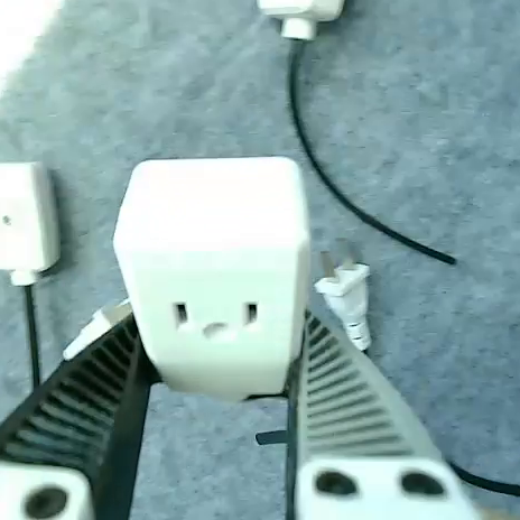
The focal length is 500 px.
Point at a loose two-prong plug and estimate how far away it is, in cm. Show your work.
Location: (344, 297)
Opposite edges: (324, 298), (368, 297)
Apparent size = sqrt((368 - 324)^2 + (298 - 297)^2) = 44 px
Physical size: about 2.0 cm
Distance from the camera = focal length * physical size / apparent size = 500 * 2.0 / 44 = 22.7 cm
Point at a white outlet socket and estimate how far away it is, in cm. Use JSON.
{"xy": [214, 263], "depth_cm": 9.0}
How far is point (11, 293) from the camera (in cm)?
25.6
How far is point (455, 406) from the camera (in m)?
0.249
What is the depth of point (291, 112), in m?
0.215
